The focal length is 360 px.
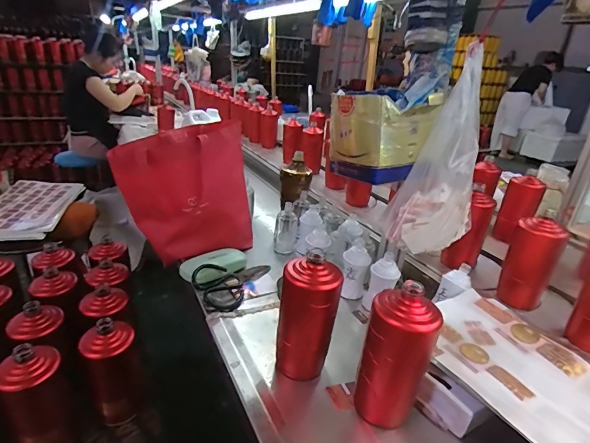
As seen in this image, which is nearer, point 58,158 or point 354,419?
point 354,419

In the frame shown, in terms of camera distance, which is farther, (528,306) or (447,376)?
(528,306)

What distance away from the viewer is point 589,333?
0.611m

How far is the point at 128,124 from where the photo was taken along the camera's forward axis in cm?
189.6

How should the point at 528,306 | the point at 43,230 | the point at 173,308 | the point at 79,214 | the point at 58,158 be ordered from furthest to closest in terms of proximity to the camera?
the point at 58,158, the point at 173,308, the point at 79,214, the point at 43,230, the point at 528,306

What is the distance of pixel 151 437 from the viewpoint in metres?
0.588

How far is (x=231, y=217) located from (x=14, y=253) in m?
0.894

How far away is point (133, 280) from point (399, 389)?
1.542 metres

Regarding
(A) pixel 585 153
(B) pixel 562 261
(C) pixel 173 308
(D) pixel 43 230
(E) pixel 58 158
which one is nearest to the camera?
(B) pixel 562 261

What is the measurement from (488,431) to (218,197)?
24.08 inches

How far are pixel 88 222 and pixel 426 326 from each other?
4.303 feet

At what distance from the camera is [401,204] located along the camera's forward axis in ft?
2.044

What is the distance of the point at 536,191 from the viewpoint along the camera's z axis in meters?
0.936

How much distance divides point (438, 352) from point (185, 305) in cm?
142.7

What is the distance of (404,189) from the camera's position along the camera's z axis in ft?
2.006

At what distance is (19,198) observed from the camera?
1317mm

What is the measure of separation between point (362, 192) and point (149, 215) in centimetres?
65.1

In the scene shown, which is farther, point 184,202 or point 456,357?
point 184,202

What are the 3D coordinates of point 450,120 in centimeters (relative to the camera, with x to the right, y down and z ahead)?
(24.4, -15.8, 57.5)

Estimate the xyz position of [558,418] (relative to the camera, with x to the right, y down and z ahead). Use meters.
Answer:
(0.329, 0.246, 0.454)

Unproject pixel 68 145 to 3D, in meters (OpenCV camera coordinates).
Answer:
(-1.365, -0.459, 2.147)

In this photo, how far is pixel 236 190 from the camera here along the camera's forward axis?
0.809 meters

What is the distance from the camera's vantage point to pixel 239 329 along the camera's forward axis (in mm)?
613
